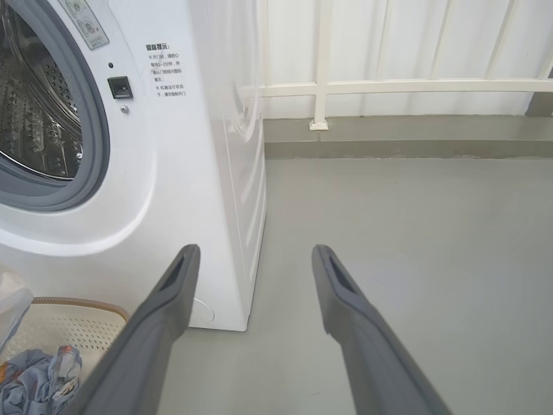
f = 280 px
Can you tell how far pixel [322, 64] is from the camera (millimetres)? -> 963 mm
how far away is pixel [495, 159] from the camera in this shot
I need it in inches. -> 40.1 in
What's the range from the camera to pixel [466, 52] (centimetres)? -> 97.2 cm
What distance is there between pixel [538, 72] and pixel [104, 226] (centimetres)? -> 136.8 cm
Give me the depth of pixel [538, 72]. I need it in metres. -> 0.999 m
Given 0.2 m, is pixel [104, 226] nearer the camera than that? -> no
